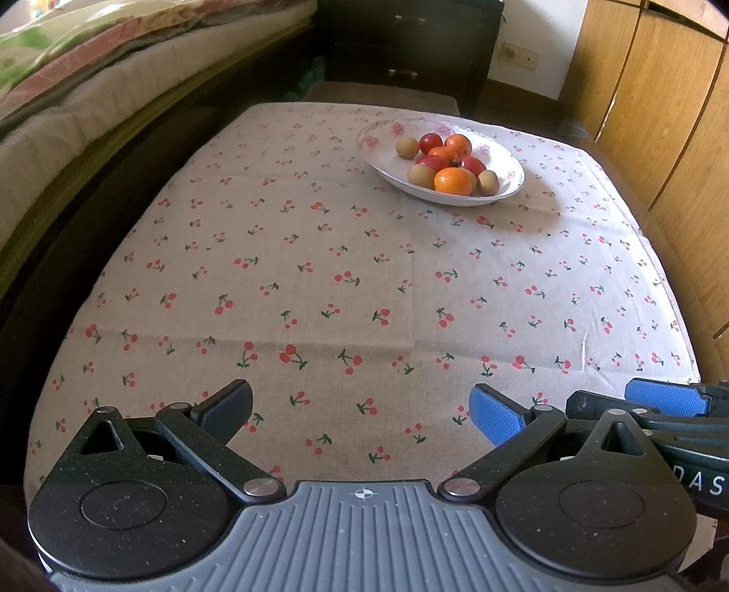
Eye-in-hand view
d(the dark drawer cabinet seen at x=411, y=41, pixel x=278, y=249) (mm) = 990
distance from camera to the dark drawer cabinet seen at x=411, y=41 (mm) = 822
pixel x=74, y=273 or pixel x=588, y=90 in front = pixel x=74, y=273
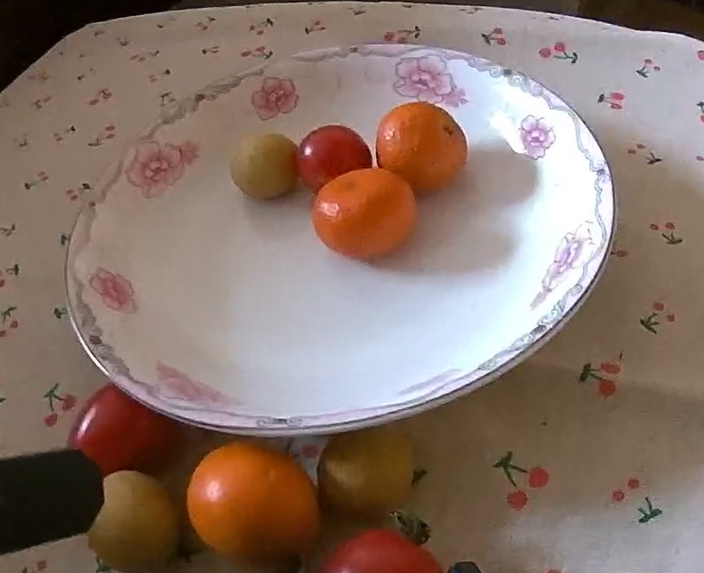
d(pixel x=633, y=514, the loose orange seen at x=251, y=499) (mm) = 104
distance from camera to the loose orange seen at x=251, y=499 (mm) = 156
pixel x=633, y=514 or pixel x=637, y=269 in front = pixel x=633, y=514
